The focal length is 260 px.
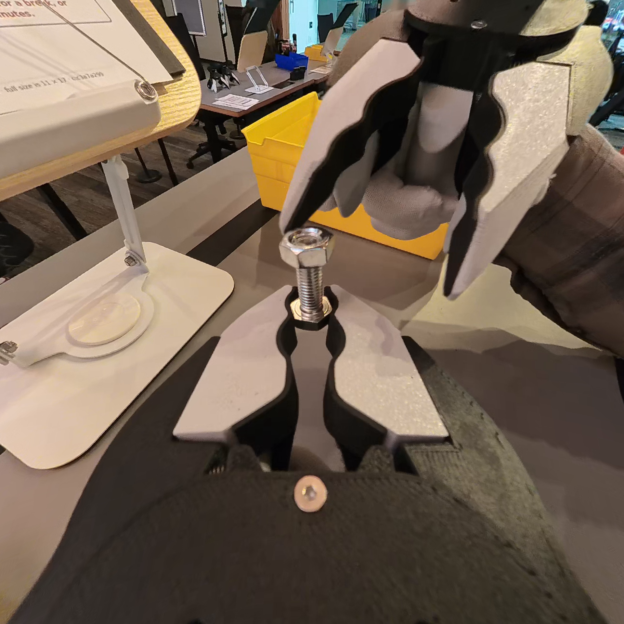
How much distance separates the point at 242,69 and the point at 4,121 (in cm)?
266.3

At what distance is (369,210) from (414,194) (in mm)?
28

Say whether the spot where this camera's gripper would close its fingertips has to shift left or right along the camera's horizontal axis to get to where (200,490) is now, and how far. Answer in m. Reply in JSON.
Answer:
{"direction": "left", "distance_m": 0.021}

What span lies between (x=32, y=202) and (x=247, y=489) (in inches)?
136.68

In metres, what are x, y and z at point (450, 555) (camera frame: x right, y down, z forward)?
(0.022, 0.039, 0.042)

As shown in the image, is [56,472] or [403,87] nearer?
[403,87]

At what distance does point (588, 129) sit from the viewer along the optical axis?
0.516ft

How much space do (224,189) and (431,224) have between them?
38.7 centimetres

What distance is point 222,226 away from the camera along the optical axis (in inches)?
14.87

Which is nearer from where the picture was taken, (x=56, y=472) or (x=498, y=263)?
(x=56, y=472)

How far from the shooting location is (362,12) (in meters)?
4.554

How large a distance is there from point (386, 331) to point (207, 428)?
65 millimetres

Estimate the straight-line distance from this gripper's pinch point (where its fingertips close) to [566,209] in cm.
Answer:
18.0

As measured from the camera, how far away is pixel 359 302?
0.369 feet

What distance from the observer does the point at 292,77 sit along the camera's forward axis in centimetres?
240.3

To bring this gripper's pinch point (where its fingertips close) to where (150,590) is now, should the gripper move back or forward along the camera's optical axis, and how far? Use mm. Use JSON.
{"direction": "back", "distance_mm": 104}

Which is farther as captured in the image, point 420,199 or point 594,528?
point 594,528

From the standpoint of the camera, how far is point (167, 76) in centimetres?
19.5

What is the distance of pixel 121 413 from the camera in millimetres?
217

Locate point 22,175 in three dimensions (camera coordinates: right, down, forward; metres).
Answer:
(-0.152, -0.072, 0.137)

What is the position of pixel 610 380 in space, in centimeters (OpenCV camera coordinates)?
(28.7, 6.6, 25.2)

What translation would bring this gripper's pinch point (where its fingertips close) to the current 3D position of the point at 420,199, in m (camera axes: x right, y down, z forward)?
(0.060, -0.052, 0.003)

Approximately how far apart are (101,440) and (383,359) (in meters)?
0.238

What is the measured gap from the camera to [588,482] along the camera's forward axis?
19.9cm

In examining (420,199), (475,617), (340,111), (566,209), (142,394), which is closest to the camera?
(475,617)

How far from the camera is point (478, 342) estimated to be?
0.273 m

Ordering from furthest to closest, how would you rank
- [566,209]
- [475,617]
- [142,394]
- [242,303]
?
1. [242,303]
2. [142,394]
3. [566,209]
4. [475,617]
